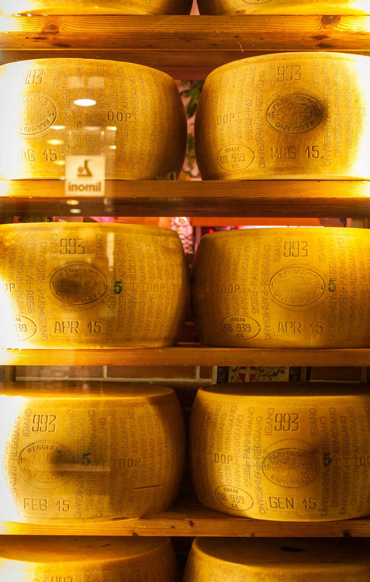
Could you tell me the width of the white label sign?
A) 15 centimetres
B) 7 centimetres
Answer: B)
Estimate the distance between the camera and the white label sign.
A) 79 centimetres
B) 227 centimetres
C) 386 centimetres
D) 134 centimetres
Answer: D)
